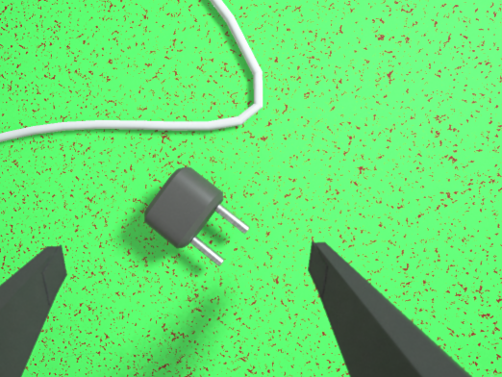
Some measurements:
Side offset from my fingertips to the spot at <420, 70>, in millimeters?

103 mm right

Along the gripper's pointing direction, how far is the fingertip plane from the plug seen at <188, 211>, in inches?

1.2 in

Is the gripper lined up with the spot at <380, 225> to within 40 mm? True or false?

false

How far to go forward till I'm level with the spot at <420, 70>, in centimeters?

5.3 cm

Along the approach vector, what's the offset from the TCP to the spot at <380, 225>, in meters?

0.031 m

